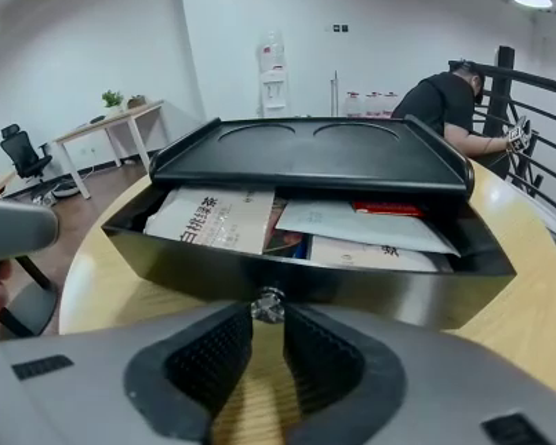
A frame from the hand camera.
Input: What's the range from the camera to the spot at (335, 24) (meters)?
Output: 1.83 metres.
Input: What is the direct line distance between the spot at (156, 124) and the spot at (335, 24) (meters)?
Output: Straight line: 2.61 metres.
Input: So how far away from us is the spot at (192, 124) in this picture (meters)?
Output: I'd say 2.38 metres.
